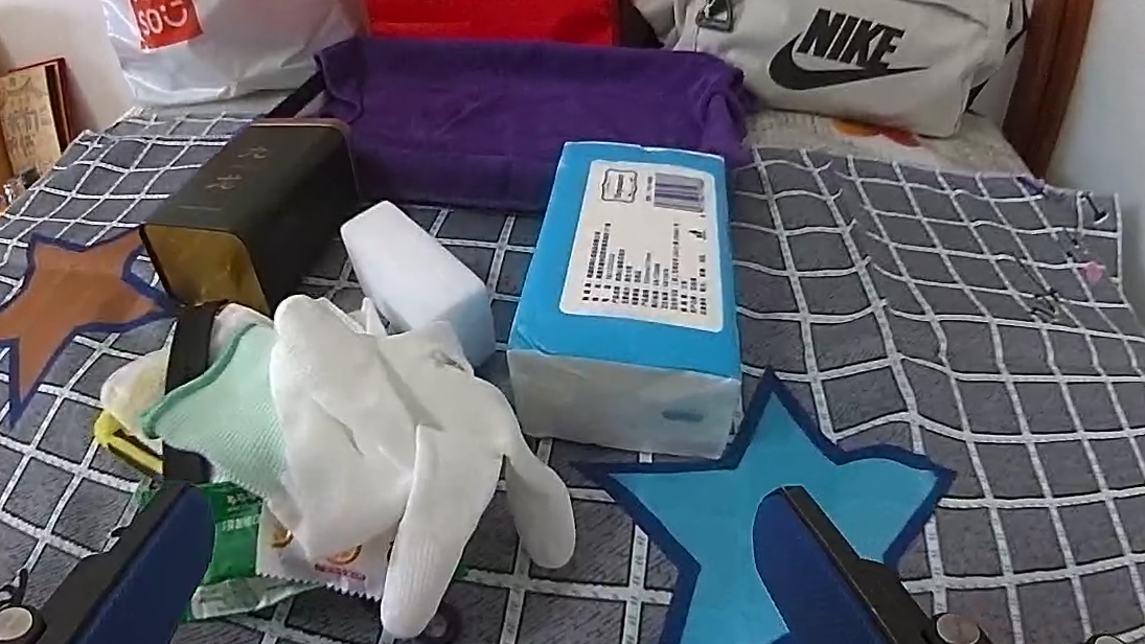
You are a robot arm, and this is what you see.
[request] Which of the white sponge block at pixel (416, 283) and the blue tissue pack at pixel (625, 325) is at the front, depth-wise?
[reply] blue tissue pack
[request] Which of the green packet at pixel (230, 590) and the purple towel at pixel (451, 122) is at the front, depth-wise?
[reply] green packet
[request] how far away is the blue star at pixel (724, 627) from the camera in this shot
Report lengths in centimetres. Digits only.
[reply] 19.9
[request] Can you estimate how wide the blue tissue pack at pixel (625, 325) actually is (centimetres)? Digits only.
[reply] 8.6
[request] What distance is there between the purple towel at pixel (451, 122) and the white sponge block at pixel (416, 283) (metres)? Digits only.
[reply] 0.245
